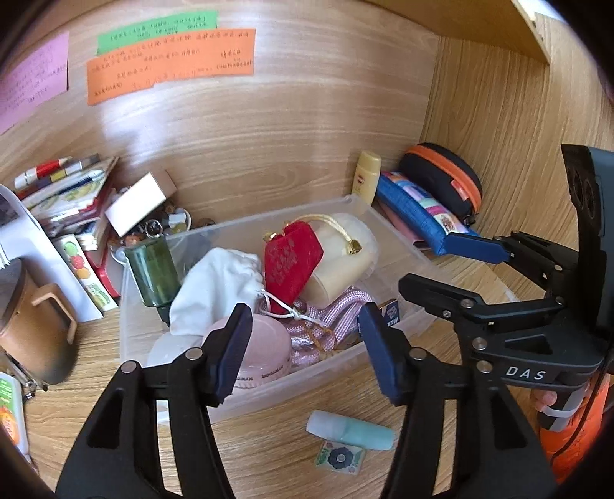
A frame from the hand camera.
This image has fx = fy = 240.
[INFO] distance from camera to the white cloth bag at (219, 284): 7 in
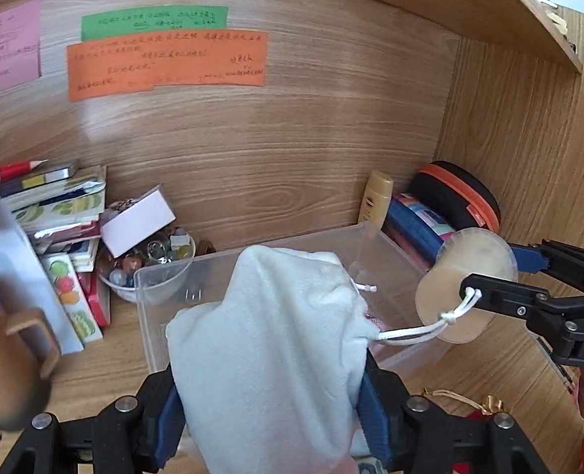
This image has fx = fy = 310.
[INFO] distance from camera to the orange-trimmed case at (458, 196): 15 in
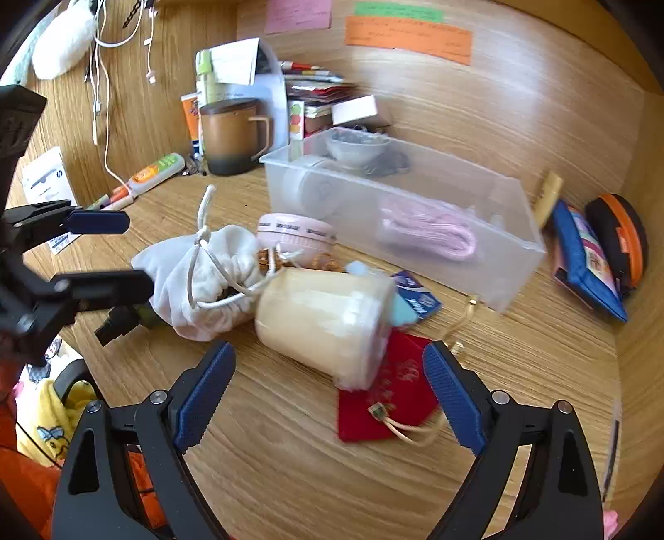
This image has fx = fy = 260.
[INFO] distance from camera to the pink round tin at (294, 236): 7 in
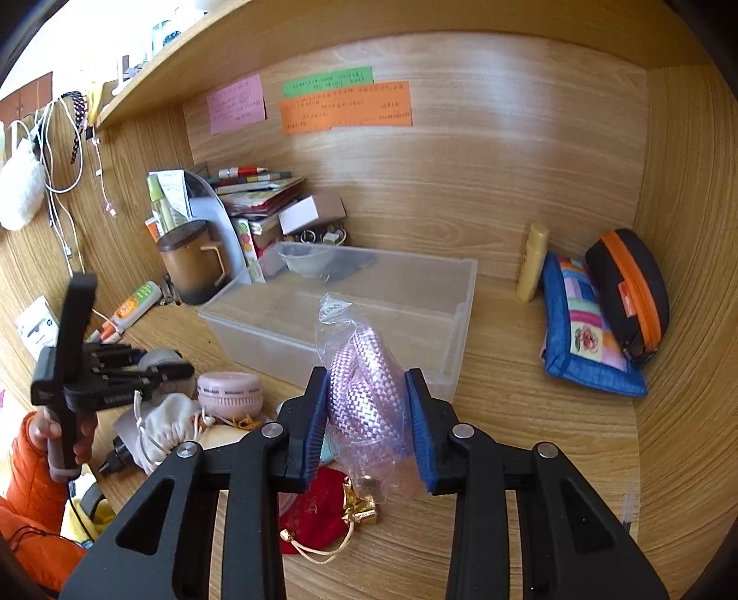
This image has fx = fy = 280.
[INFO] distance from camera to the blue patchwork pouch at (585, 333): 8 in
